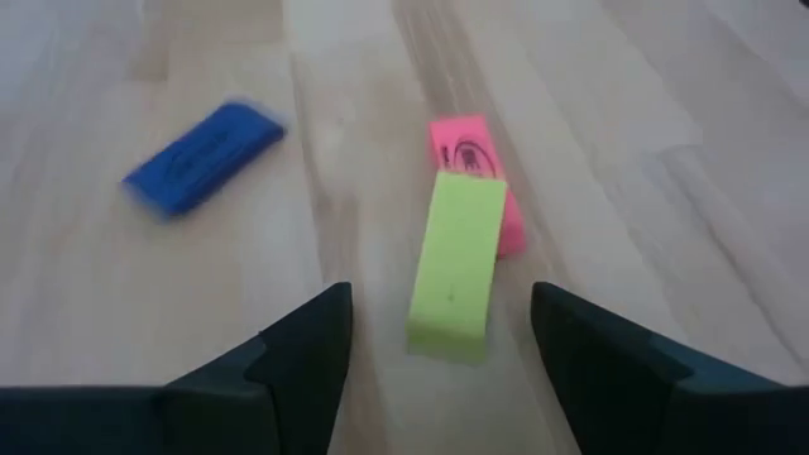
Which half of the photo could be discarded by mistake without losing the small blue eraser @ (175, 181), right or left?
Right
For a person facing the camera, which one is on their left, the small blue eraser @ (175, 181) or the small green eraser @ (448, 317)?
The small green eraser
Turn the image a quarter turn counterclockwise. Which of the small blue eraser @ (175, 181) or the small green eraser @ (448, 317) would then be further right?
The small green eraser
